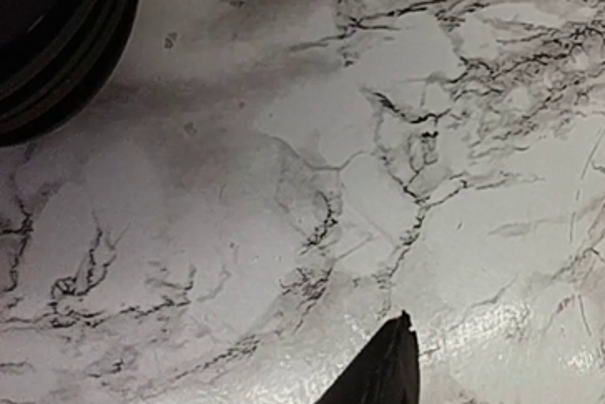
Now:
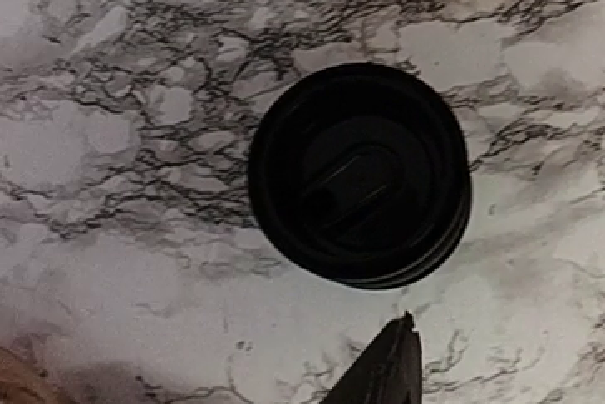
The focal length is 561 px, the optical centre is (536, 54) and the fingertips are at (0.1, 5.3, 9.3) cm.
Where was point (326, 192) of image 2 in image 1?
out of view
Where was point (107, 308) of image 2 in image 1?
out of view
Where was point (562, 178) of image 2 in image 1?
[283, 10]
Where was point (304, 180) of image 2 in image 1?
out of view
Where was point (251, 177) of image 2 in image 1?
out of view
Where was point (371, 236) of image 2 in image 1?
out of view
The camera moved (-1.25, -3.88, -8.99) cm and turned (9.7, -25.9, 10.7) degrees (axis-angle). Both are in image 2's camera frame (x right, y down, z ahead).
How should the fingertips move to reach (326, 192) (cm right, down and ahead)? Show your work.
Match in image 1: out of view, so can't triangulate
Estimated depth ≈ 21.5 cm
Right of the camera ≈ -8.6 cm
Down from the camera ≈ 5.6 cm
Offset = (right, down, depth) - fingertips = (-8.6, 5.6, 21.5) - (0.1, 5.3, 9.3) = (-8.7, 0.3, 12.2) cm
Between the fingers? no
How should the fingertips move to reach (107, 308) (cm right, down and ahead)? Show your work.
Match in image 1: out of view, so can't triangulate
Estimated depth ≈ 20.8 cm
Right of the camera ≈ -21.9 cm
Down from the camera ≈ 13.0 cm
Offset = (right, down, depth) - fingertips = (-21.9, 13.0, 20.8) - (0.1, 5.3, 9.3) = (-22.0, 7.7, 11.5) cm
Between the fingers? no
